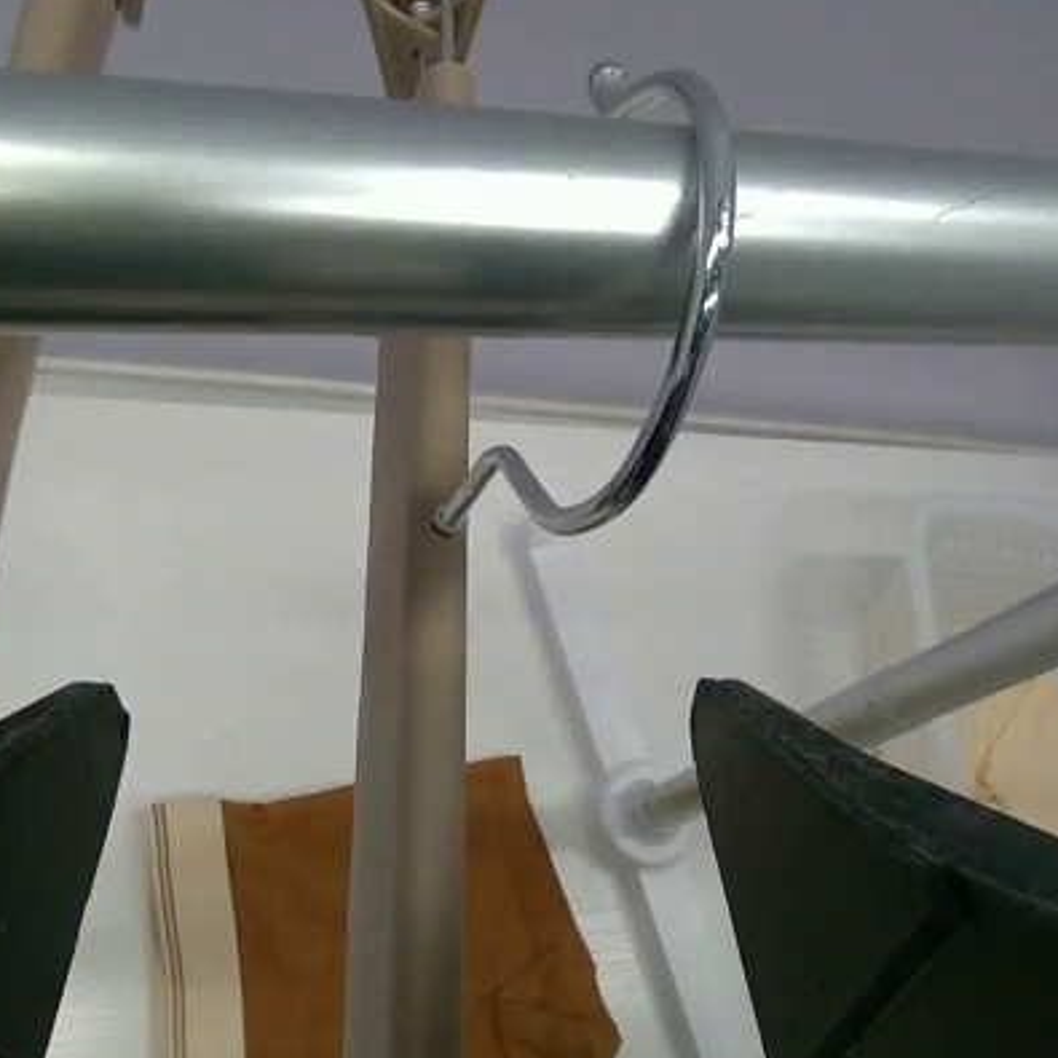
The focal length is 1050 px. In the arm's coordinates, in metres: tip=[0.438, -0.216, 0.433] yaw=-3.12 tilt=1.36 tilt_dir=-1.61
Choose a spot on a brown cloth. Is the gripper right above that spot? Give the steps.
Brown cloth: at (537, 1024)
Spot straight below the gripper: (211, 985)
Gap right in the picture ~ 0.164 m
Gap up in the picture ~ -0.016 m
Picture right, in the arm's axes = (cos(yaw), sin(yaw)) = (cos(-3.12), sin(-3.12)) = (-1.000, -0.022)
Picture up, in the arm's axes = (-sin(yaw), cos(yaw)) = (0.022, -1.000)
Move = gap right * picture right + gap up * picture up = 0.164 * (-1.000, -0.022) + (-0.016) * (0.022, -1.000) = (-0.164, 0.012) m
Target = tip + move = (0.438, -0.216) + (-0.164, 0.012) = (0.274, -0.204) m
Length of the move = sqrt((-0.164)**2 + 0.012**2) = 0.164 m
Lined up (within 0.02 m)? 0.164 >= 0.02, so no
